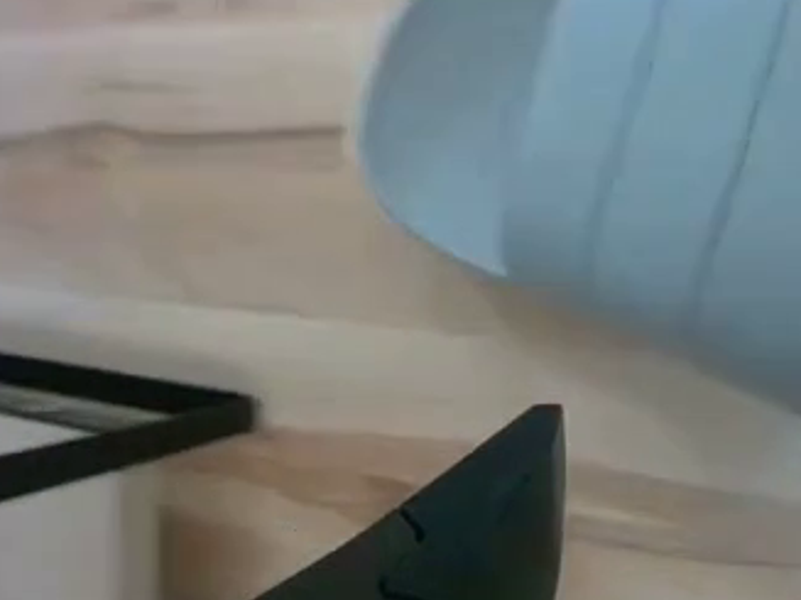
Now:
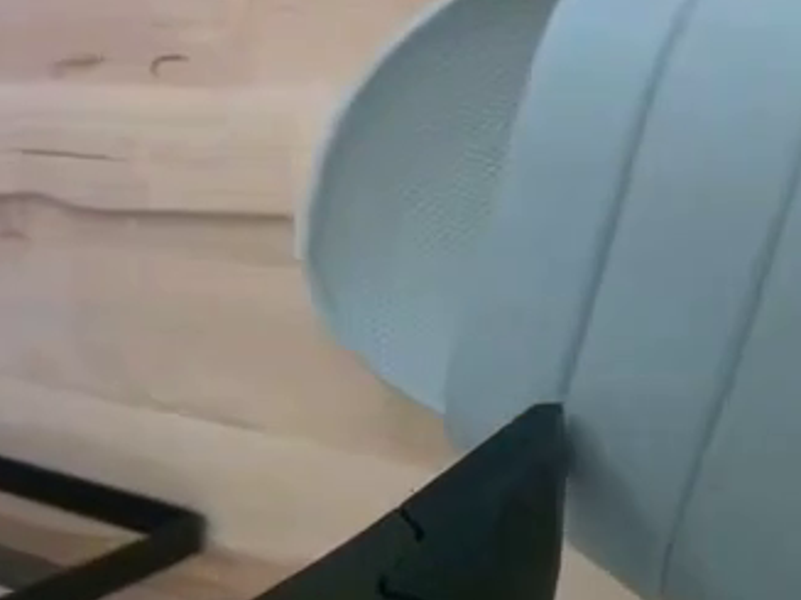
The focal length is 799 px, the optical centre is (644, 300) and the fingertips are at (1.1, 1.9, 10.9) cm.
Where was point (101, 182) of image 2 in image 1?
[167, 109]
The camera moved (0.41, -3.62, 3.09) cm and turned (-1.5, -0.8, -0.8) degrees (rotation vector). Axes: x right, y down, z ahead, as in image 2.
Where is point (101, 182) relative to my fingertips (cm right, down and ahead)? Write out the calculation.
Match in image 1: (167, 109)
Lens distortion: small
With the camera's turn undone = (167, 109) rotated by (1.5, 0.8, 0.8) degrees = (182, 82)
Shift in y = 82 − 182 = -100 px
Pixels from centre = 82 − 300 = -218 px
Depth = (focal length × move down − pixels from centre × move ahead) ÷ shift = (799 × (-3.62) − (-218) × 3.09) ÷ (-100) = (-2892.38 − (-673.62)) ÷ (-100) = -2218.76 ÷ (-100) = 22.2 cm
Right of the camera ≈ -15.3 cm
Down from the camera ≈ -3.3 cm
From the fingertips = (right, down, depth) − fingertips = (-15.3, -3.3, 22.2) − (1.1, 1.9, 10.9) = (-16.4, -5.2, 11.3) cm
Would closing now pinch that exact spot? no
